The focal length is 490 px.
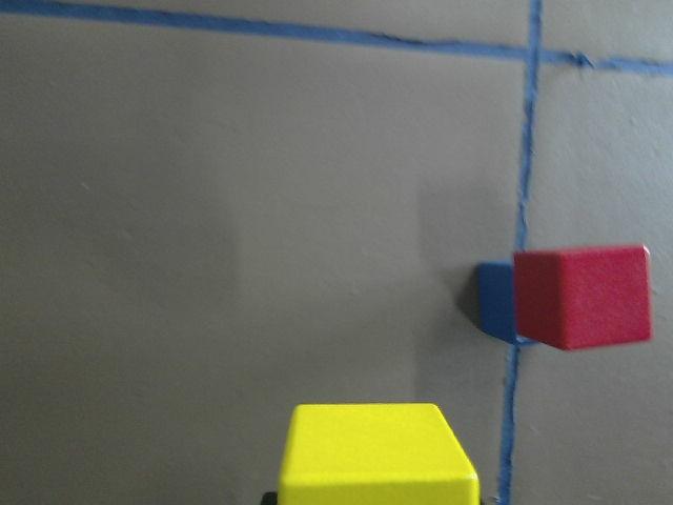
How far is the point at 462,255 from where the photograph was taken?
331 millimetres

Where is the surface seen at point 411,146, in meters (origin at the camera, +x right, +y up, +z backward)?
(0.049, 0.071, -0.321)

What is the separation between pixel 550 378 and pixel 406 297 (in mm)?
122

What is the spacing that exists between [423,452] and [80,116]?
26.5 cm

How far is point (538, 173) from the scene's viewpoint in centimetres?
33.8

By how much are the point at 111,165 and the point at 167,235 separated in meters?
0.051

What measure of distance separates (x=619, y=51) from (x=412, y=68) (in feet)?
0.509

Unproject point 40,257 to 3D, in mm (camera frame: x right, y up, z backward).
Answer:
(-173, -1, -284)

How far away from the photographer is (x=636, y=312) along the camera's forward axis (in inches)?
10.18

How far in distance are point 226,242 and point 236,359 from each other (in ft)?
0.241

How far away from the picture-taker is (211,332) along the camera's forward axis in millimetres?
304

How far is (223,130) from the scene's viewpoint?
0.299 meters

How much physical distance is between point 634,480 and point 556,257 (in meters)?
0.226

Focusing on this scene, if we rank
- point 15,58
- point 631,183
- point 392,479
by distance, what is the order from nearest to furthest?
point 392,479
point 15,58
point 631,183

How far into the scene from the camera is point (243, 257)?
30.5 centimetres

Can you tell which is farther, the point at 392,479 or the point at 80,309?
the point at 80,309

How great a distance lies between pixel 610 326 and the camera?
25.7 centimetres

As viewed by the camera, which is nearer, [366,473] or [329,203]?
[366,473]

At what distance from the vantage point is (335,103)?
310 millimetres

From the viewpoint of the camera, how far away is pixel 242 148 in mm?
301

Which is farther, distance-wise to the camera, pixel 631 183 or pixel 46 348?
pixel 631 183

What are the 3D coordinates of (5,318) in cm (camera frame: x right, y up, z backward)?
(-19.2, -3.6, -28.2)

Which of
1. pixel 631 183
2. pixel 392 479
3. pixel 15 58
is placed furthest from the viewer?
pixel 631 183
